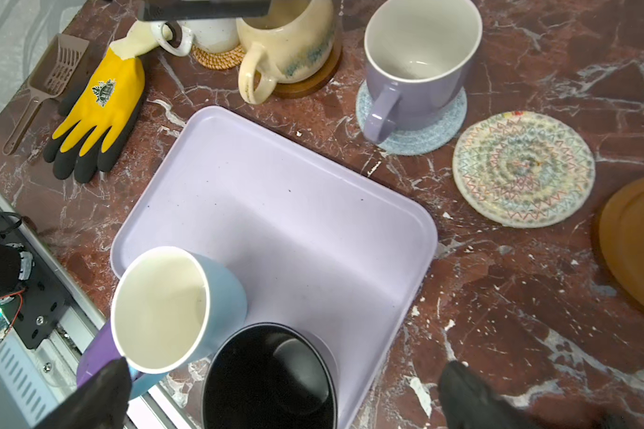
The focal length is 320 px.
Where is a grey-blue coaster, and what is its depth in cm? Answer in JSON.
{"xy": [406, 142], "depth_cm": 32.2}
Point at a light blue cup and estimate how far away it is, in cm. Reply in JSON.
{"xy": [180, 301], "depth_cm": 31.2}
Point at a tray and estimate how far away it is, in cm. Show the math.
Position in the image: (324, 242)
Edges: (153, 177), (396, 332)
Span in pixels = √((396 - 153)² + (332 - 177)²) = 288 px
Physical span ≈ 31.1 cm
Depth = focal length · physical span / span in pixels = 320 · 31.1 / 288 = 34.6 cm
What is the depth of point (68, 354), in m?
0.365
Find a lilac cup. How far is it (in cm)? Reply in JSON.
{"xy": [424, 29], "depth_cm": 29.6}
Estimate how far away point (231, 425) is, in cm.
21.9
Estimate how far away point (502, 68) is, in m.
0.322
